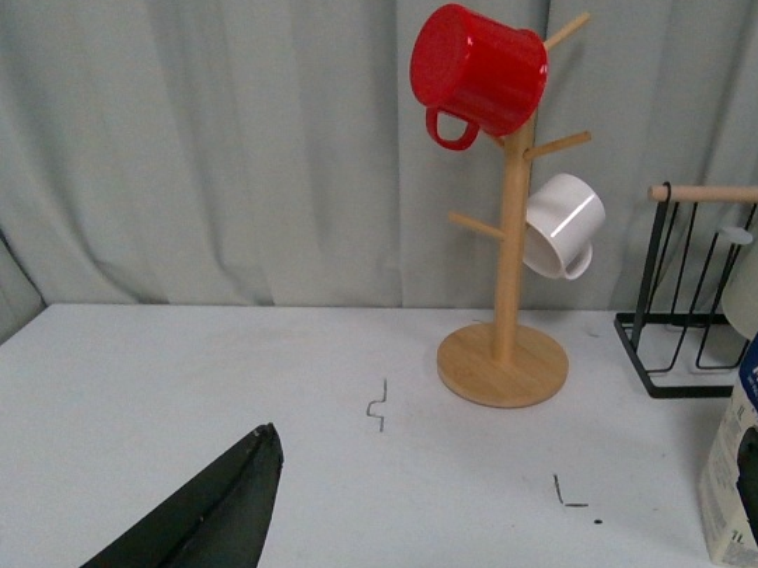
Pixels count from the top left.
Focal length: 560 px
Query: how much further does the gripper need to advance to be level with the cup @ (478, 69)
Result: approximately 29.4 centimetres
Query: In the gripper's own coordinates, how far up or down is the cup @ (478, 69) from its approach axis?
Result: 2.8 centimetres up
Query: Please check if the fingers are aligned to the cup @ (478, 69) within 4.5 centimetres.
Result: yes
